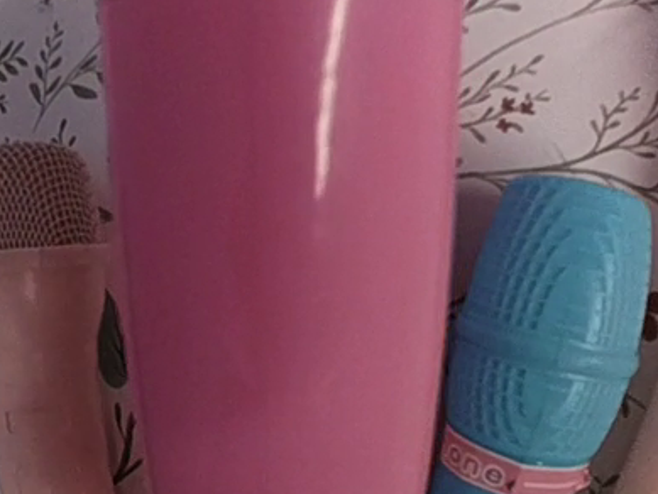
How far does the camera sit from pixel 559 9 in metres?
0.155

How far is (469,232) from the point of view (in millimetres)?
156

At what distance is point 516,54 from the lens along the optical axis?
15.6 centimetres

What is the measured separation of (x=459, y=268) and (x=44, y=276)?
0.109 metres

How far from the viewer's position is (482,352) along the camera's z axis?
121 mm

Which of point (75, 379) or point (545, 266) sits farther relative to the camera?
point (75, 379)

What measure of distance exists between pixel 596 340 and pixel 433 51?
8.7 cm

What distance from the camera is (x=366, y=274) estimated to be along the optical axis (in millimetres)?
50

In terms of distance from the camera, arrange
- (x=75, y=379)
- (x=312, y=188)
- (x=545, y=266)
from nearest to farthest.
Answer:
1. (x=312, y=188)
2. (x=545, y=266)
3. (x=75, y=379)

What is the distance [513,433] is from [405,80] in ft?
0.306

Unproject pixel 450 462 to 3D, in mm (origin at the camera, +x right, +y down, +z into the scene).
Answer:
(29, 50, 126)

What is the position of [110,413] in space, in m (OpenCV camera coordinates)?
(-0.068, 0.053, 0.168)

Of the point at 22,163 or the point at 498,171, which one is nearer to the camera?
the point at 22,163

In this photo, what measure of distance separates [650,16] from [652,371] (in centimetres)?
10.7

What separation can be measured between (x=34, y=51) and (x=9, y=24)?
0.063 ft

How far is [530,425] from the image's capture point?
115mm

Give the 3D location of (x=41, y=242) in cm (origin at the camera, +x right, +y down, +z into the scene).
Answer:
(-7.0, -0.1, 12.9)

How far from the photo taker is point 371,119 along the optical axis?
0.048 m

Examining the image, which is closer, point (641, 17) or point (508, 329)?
point (508, 329)

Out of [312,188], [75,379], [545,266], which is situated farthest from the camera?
[75,379]

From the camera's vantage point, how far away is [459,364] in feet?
0.418

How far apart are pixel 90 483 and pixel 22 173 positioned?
0.086m

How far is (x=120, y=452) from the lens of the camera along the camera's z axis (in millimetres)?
167
